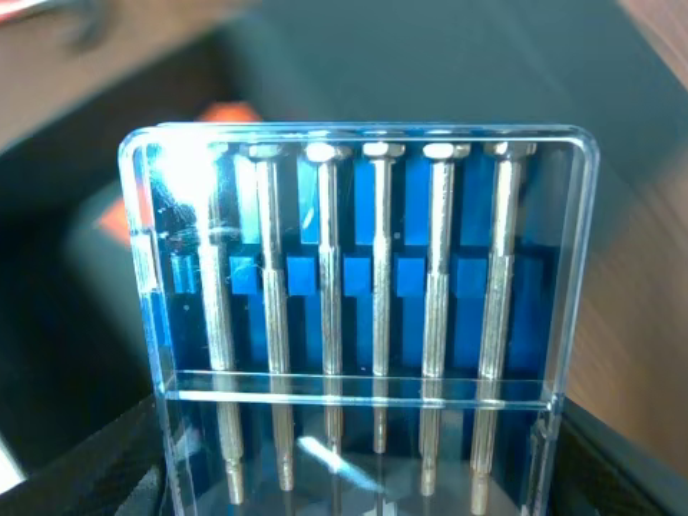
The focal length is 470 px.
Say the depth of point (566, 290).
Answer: 3.1 inches
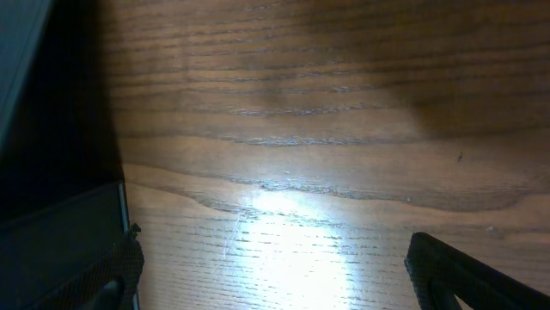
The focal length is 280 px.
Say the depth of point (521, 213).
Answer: 5.3 inches
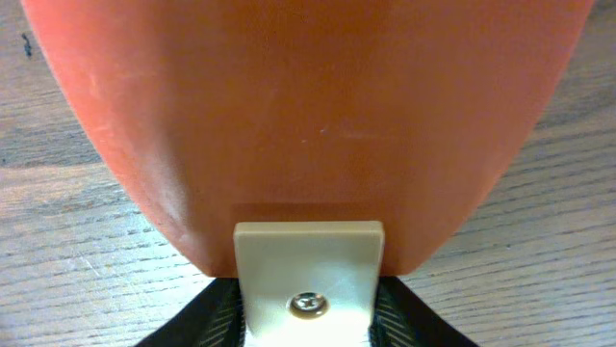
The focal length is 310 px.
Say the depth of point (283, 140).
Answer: 2.7 inches
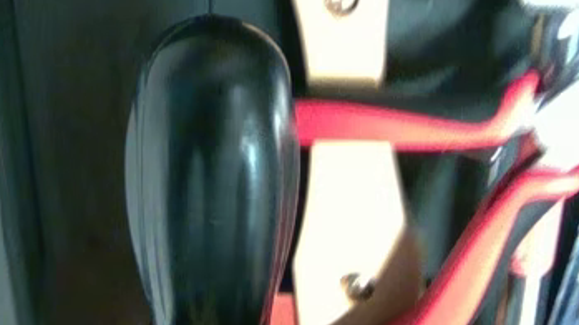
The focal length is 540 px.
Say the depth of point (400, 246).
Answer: 5.7 inches
